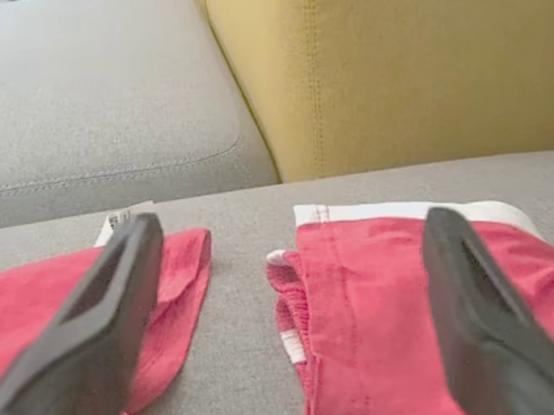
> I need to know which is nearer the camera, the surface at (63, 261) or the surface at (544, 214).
The surface at (63, 261)
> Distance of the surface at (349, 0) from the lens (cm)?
Around 54.0 cm
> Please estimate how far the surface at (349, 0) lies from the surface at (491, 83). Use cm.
Around 15.6 cm
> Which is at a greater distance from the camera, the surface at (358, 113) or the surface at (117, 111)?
The surface at (117, 111)
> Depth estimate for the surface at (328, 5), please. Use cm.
Around 54.7 cm
